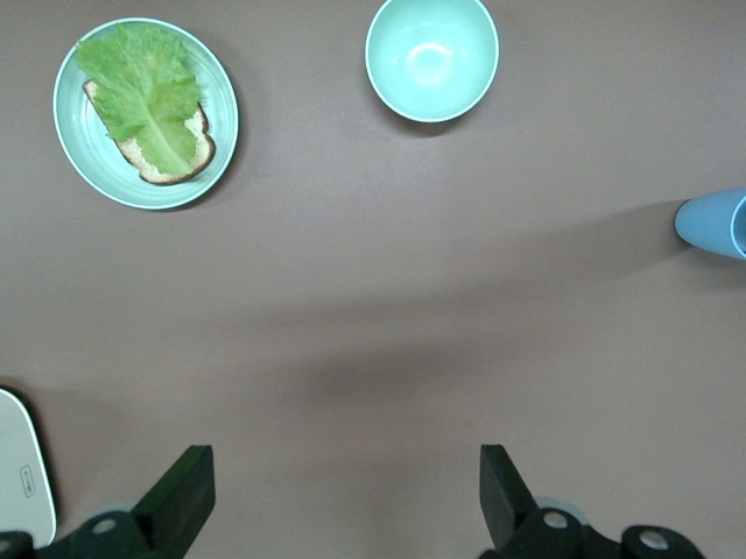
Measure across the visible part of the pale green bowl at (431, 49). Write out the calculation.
Physical size: about 13.4 cm
Edges: (366, 61), (497, 61)
Apparent size = 497 - 366 = 131 px
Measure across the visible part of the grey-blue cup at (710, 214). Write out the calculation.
Physical size: about 6.3 cm
Edges: (710, 193), (710, 250)
Apparent size = 250 - 193 = 57 px
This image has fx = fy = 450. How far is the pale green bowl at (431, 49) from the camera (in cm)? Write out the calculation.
Distance from the camera = focal length * physical size / apparent size = 450 * 13.4 / 131 = 46.0 cm
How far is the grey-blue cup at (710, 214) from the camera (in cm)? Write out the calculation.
Distance from the camera = focal length * physical size / apparent size = 450 * 6.3 / 57 = 49.7 cm
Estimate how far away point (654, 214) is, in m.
0.538
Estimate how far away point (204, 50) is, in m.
0.481
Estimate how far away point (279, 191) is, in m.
0.527
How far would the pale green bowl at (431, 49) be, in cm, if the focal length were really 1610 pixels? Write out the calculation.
Distance from the camera = focal length * physical size / apparent size = 1610 * 13.4 / 131 = 164.7 cm
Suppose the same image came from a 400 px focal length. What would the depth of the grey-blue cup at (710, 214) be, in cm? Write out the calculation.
Distance from the camera = focal length * physical size / apparent size = 400 * 6.3 / 57 = 44.2 cm
